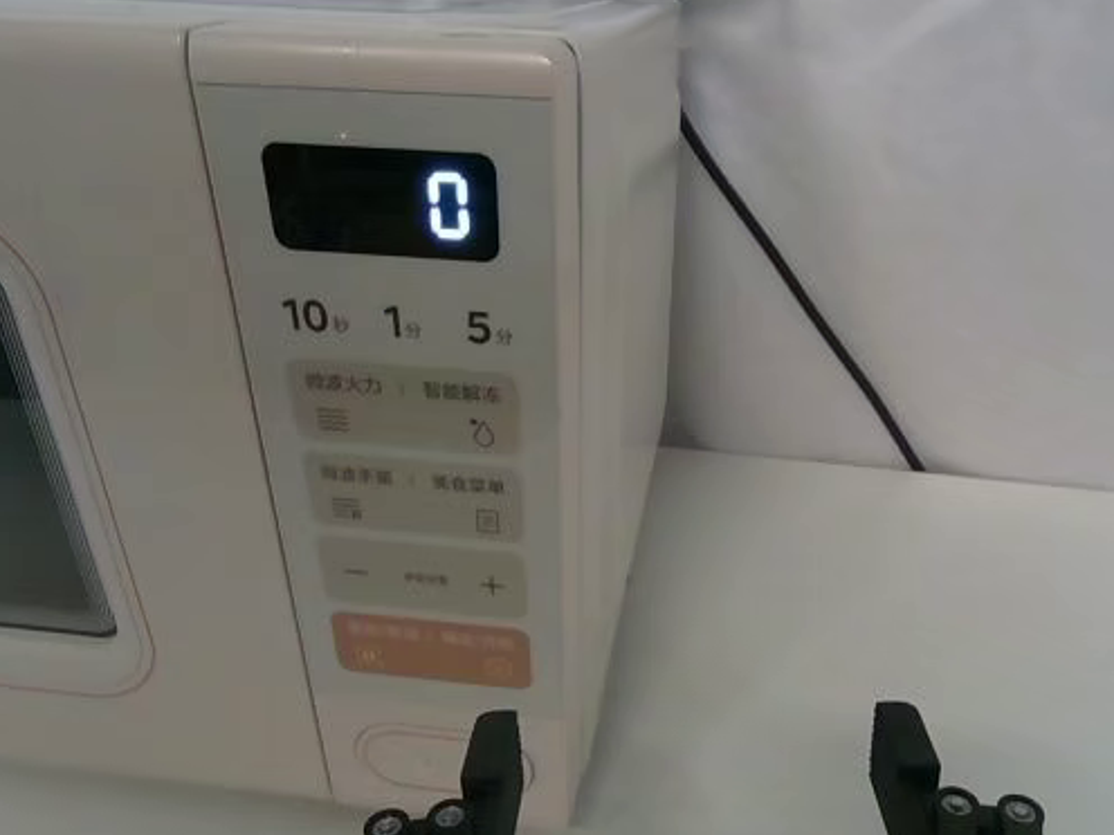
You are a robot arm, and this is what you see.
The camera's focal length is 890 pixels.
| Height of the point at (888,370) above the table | 6.3 cm. |
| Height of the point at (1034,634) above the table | 0.0 cm. |
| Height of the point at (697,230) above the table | 13.6 cm. |
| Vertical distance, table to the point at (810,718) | 0.0 cm. |
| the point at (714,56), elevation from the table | 22.5 cm. |
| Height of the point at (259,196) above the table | 22.0 cm. |
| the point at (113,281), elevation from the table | 19.7 cm. |
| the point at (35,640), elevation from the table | 7.3 cm. |
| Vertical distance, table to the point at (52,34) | 25.1 cm. |
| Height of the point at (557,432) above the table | 16.7 cm. |
